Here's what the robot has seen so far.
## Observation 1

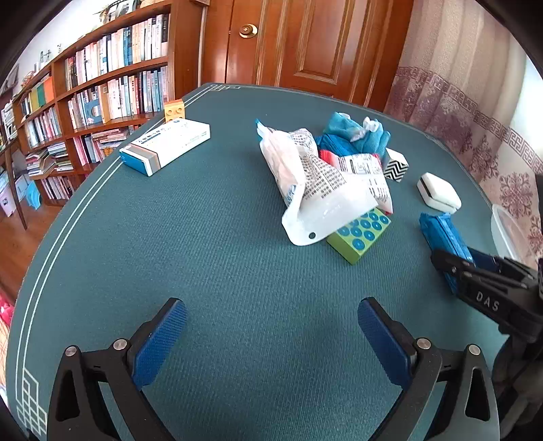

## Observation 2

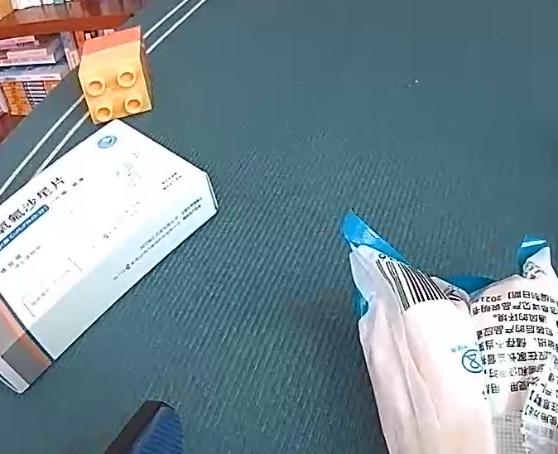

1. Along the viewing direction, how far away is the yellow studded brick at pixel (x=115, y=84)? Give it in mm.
233
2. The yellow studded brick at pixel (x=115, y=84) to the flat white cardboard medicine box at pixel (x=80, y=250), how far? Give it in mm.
104
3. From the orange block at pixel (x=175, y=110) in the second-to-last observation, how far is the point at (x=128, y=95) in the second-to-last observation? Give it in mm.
745
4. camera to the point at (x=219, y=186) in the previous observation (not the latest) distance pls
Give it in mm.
186
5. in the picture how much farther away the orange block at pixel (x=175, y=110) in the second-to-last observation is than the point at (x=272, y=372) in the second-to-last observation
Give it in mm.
149
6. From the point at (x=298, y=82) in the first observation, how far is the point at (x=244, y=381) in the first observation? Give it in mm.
970
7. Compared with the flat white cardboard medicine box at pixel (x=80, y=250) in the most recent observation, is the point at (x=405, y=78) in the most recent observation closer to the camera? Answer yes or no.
no
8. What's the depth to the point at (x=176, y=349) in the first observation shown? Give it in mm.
99
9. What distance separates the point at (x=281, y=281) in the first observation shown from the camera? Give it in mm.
136
